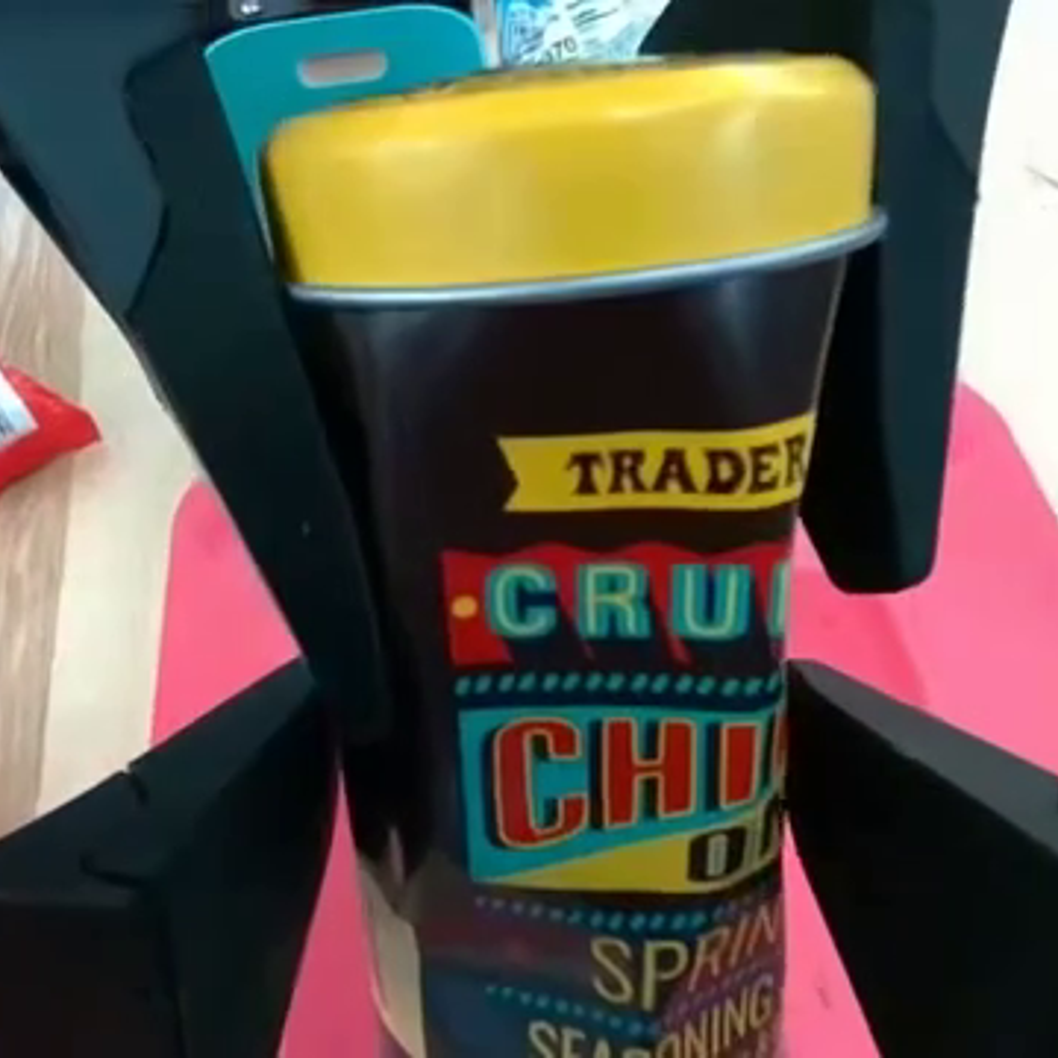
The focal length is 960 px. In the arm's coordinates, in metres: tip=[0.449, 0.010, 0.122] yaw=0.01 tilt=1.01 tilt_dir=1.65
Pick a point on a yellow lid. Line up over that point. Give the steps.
Yellow lid: pixel (574, 183)
Where the gripper would land: (565, 698)
Gap right in the image ≈ 0.002 m
Gap up in the image ≈ 0.002 m
Image right, in the arm's axes = (cos(yaw), sin(yaw)) = (cos(0.01), sin(0.01)) = (1.000, 0.010)
Image up, in the arm's axes = (-sin(yaw), cos(yaw)) = (-0.010, 1.000)
Move = gap right * image right + gap up * image up = 0.002 * (1.000, 0.010) + 0.002 * (-0.010, 1.000) = (0.002, 0.002) m
New position = tip + move = (0.449, 0.010) + (0.002, 0.002) = (0.451, 0.012) m
Length of the move = sqrt(0.002^2 + 0.002^2) = 0.003 m
Lined up already (within 0.02 m)? 0.003 < 0.02, so yes
